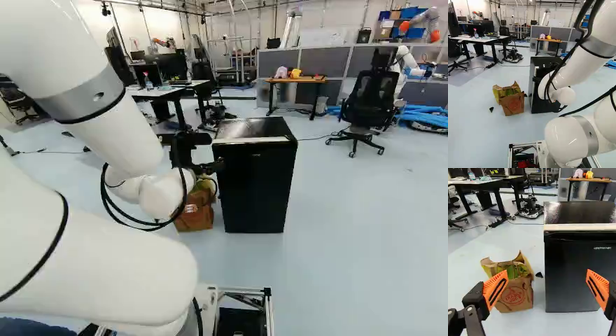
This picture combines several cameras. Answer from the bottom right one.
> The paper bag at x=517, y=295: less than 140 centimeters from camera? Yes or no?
Yes.
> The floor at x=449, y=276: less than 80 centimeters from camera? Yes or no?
No.
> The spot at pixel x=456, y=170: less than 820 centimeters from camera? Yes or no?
Yes.
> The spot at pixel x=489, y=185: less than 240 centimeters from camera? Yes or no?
Yes.
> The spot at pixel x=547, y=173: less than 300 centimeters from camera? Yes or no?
No.
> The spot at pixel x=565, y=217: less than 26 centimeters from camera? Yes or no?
No.
